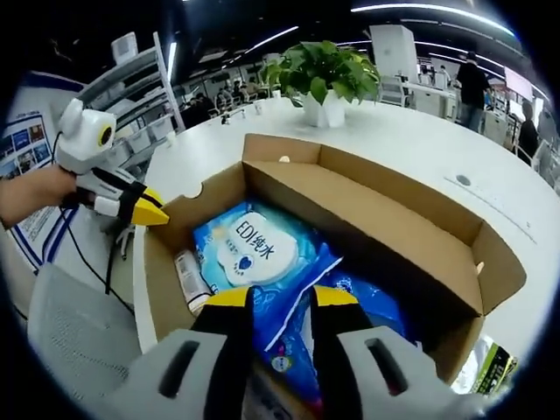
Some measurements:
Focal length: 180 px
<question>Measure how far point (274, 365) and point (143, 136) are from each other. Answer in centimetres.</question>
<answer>242cm.</answer>
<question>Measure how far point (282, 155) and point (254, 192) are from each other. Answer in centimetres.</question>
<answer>8cm.</answer>
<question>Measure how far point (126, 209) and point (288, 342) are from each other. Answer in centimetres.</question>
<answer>20cm.</answer>
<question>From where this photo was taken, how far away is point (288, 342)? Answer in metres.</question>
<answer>0.10m.</answer>
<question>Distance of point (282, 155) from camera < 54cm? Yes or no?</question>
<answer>Yes.</answer>
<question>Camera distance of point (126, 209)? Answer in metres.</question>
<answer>0.15m.</answer>
